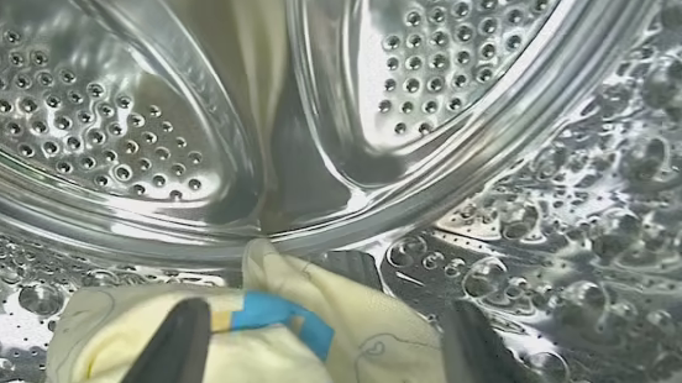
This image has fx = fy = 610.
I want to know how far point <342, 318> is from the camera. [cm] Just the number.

32.3

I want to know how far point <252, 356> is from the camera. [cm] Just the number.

24.3

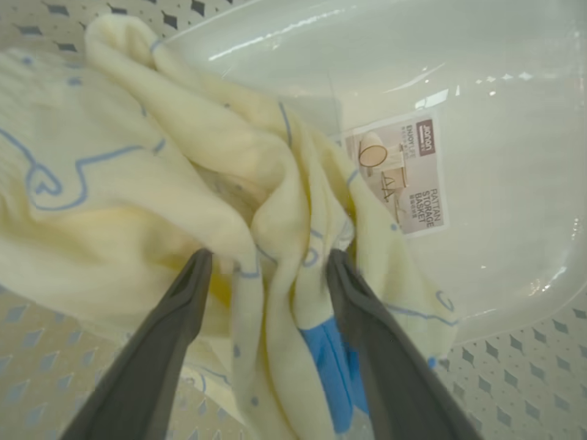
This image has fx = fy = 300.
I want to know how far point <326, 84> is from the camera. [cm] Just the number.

14.8

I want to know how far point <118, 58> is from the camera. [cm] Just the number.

10.3

